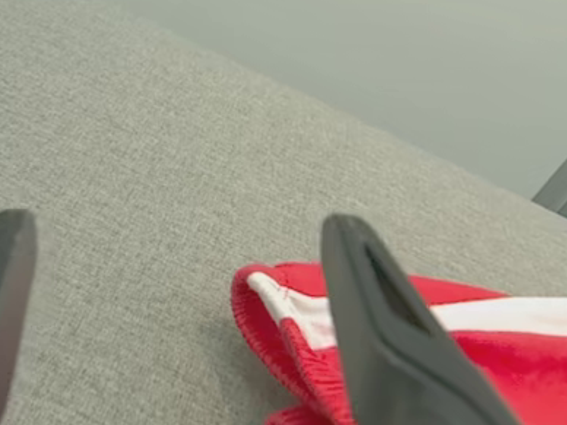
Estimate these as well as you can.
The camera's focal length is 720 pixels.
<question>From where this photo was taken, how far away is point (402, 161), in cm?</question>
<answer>It's 42.3 centimetres away.</answer>
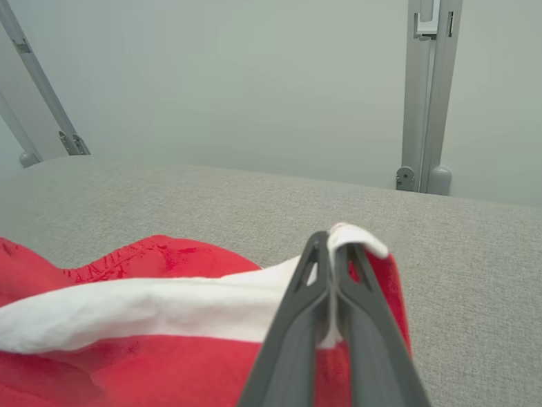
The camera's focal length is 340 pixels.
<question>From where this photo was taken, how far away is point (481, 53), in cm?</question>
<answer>It's 48.1 centimetres away.</answer>
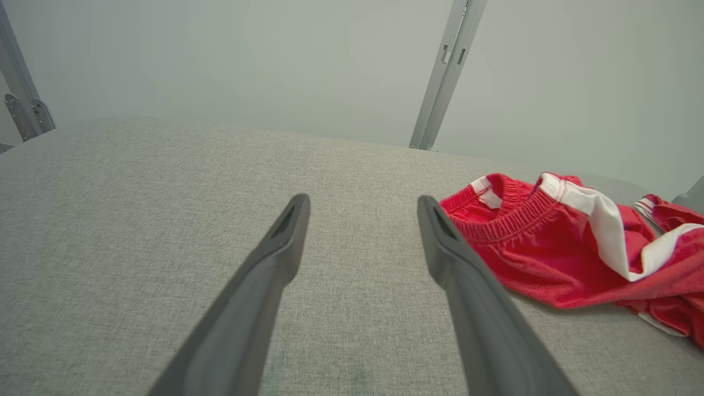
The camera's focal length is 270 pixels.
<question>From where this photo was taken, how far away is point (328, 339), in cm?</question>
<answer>It's 17.0 centimetres away.</answer>
